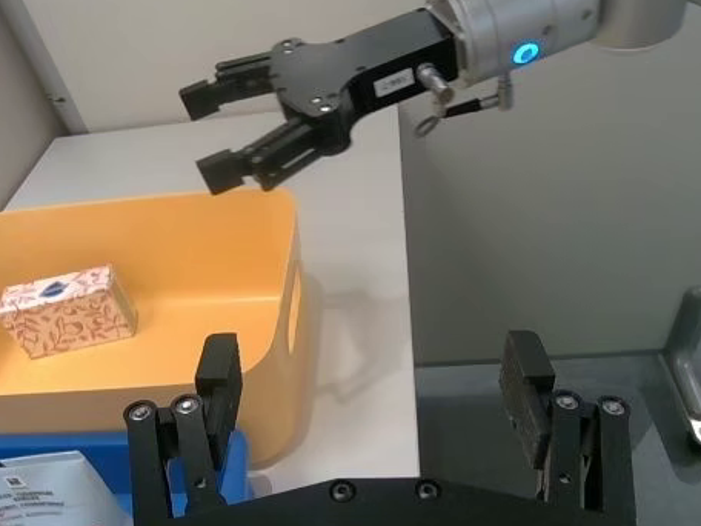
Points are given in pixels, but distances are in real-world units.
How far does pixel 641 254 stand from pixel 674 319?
7.78 inches

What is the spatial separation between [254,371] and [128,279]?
0.771 ft

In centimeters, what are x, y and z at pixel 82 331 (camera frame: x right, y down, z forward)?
(-23.4, 6.0, 52.3)

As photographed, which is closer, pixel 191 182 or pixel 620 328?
pixel 191 182

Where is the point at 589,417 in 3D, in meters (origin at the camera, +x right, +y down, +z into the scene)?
(0.057, 0.037, 0.143)

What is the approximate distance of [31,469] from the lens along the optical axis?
24.7 centimetres

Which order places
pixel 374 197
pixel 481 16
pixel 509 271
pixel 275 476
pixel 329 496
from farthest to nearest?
pixel 509 271 → pixel 374 197 → pixel 275 476 → pixel 481 16 → pixel 329 496

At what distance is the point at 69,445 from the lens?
38.3cm

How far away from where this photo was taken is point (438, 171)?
918mm

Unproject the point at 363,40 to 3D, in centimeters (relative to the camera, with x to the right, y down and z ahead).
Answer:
(0.7, -11.9, 32.8)

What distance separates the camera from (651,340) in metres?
1.173

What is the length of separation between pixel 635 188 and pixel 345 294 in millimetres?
591

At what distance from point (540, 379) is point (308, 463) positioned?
0.317m

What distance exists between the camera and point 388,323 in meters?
0.541

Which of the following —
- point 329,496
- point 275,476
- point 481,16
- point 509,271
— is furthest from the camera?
point 509,271

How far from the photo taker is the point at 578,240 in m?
1.004

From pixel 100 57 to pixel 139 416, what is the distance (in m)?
0.749

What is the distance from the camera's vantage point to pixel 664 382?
1.259 metres

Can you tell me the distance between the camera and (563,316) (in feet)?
3.702

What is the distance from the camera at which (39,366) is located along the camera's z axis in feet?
1.710

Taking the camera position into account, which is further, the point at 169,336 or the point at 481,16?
the point at 169,336

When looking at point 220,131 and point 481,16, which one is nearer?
point 481,16

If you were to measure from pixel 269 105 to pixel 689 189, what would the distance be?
0.651m
